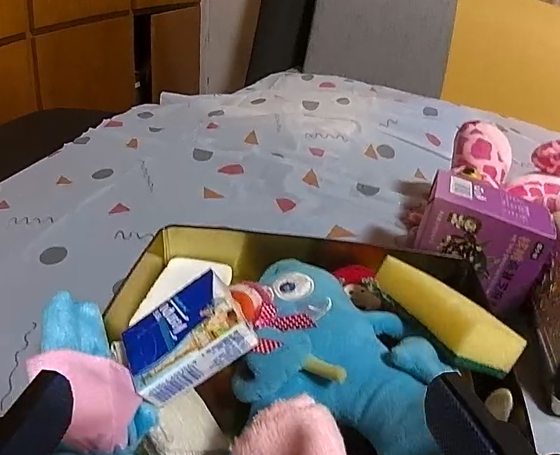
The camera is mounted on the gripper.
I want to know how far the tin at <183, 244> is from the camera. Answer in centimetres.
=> 36.4 centimetres.
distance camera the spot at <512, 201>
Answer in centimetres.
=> 33.5 centimetres.
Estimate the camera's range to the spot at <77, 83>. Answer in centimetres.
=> 95.8 centimetres.
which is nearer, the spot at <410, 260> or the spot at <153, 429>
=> The spot at <153, 429>.
